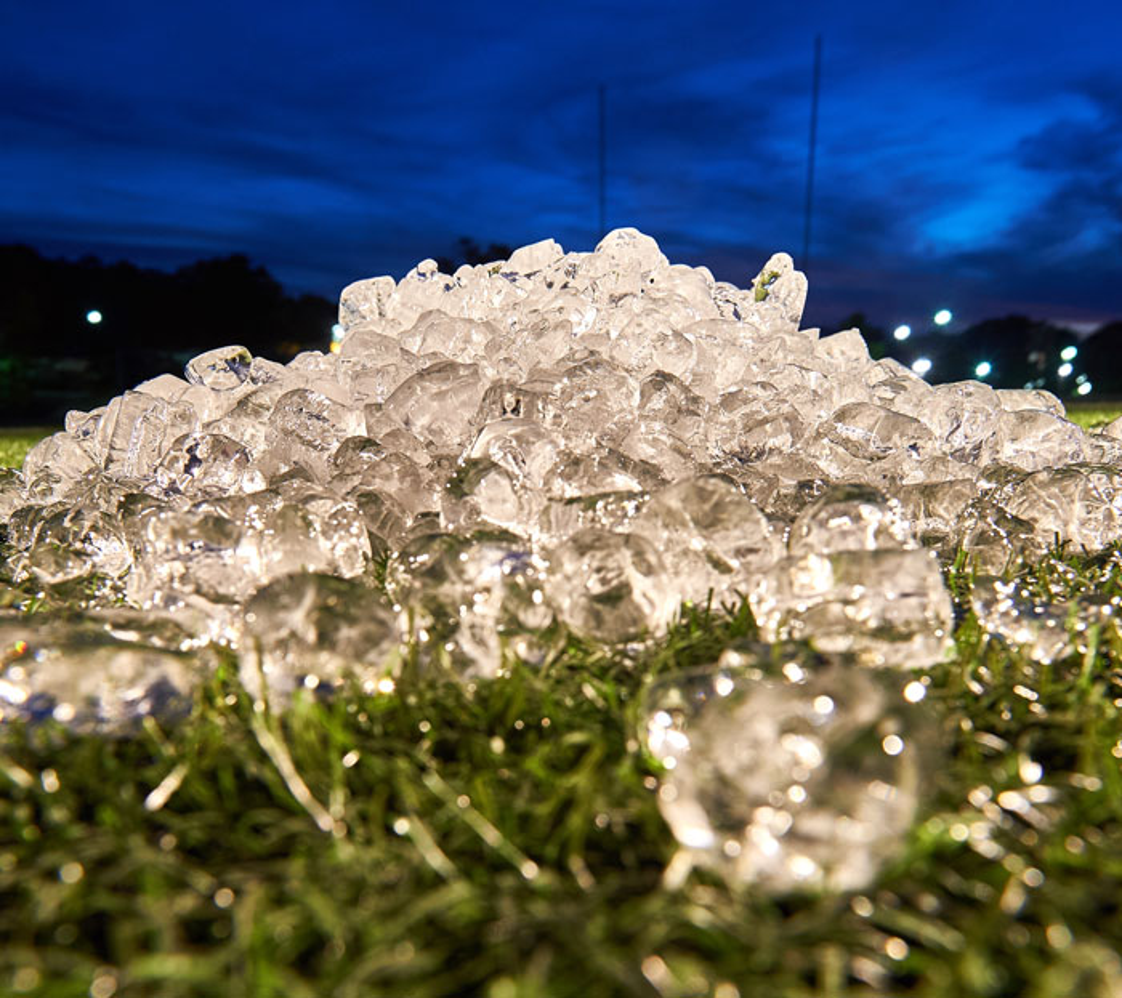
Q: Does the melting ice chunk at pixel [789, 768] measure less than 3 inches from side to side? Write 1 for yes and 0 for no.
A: 1
